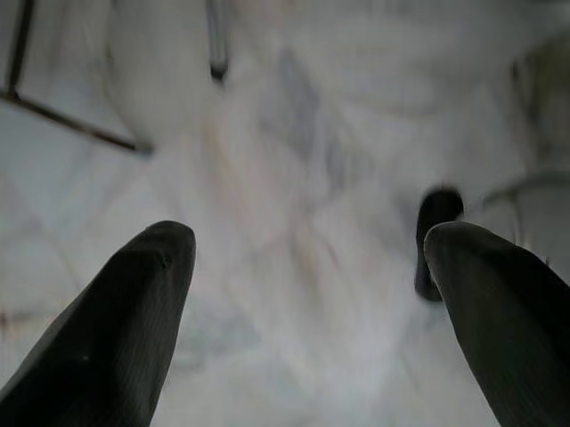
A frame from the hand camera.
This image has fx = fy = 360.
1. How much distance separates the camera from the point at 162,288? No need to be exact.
about 3 in
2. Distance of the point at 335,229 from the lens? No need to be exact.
about 25 in
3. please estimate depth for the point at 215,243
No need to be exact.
about 27 in
